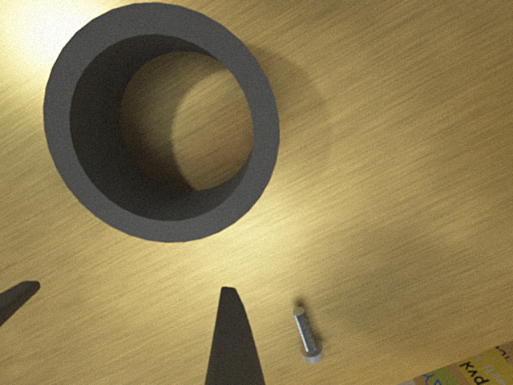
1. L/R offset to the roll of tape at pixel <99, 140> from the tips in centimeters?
Close to 3.0 centimeters left.
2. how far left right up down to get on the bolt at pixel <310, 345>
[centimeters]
Approximately 8.2 centimeters right and 8.7 centimeters down.
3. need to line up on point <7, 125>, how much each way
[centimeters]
Shift it 9.3 centimeters left and 5.1 centimeters up.
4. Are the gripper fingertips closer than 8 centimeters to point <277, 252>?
No.
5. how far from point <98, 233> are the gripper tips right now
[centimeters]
Approximately 9.7 centimeters.
